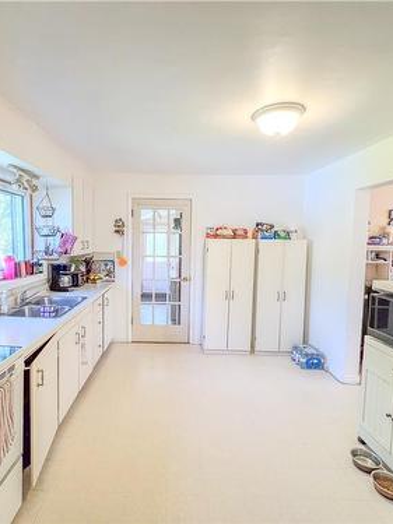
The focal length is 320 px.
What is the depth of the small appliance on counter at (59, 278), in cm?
353.2
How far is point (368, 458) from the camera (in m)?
2.161
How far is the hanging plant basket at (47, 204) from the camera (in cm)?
357.8
